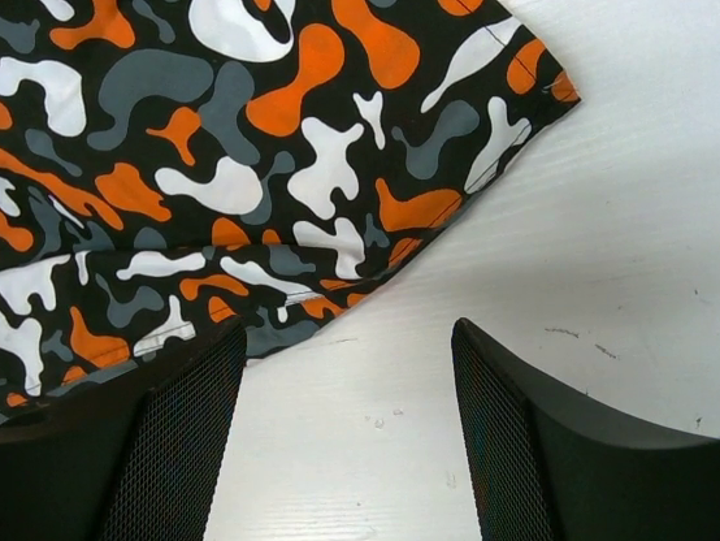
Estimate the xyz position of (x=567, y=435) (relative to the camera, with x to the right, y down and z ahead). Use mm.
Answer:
(28, 23, 69)

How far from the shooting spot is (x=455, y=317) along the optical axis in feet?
0.836

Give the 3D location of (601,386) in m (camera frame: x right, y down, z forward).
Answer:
(0.117, 0.056, 0.244)

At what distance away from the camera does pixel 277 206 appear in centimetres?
25.9

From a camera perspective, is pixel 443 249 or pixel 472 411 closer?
pixel 472 411

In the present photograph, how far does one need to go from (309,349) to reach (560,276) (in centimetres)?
14.0

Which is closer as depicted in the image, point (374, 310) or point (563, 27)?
point (563, 27)

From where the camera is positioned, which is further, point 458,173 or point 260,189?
point 260,189

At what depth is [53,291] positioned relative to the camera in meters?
0.297

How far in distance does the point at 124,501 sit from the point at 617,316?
0.709ft

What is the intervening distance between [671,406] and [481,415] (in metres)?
0.175

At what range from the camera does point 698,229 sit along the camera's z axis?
20.6 centimetres

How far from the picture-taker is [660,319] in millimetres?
224

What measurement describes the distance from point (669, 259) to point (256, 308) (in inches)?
7.72

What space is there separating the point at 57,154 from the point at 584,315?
279 millimetres

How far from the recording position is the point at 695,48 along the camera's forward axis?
185mm

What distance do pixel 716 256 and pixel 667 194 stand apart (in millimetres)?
34

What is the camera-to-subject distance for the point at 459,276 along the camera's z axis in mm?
246

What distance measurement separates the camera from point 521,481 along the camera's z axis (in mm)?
84

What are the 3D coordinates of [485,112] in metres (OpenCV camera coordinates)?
(0.052, -0.066, 0.211)

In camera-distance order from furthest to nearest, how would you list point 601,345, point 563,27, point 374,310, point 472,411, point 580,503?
point 374,310, point 601,345, point 563,27, point 472,411, point 580,503

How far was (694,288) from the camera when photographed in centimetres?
21.5

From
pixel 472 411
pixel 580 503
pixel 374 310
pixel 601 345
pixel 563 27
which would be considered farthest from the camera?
pixel 374 310
